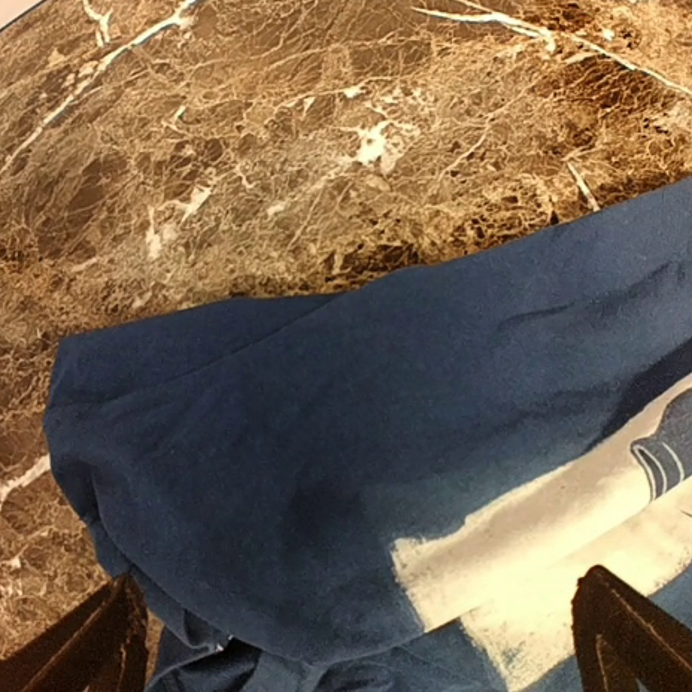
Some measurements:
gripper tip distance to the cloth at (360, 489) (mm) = 72
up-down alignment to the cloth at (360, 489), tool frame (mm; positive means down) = 26
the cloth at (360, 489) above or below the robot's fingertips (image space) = above
